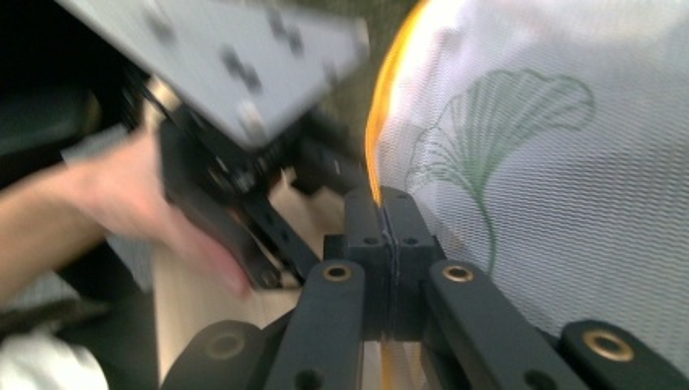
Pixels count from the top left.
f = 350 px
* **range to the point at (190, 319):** 20.6 centimeters
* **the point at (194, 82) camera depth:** 9.4 centimeters
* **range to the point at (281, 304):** 19.8 centimeters
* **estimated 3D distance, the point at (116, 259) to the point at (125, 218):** 30.8 centimeters
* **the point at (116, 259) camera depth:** 43.4 centimeters
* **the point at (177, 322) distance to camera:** 20.6 centimeters
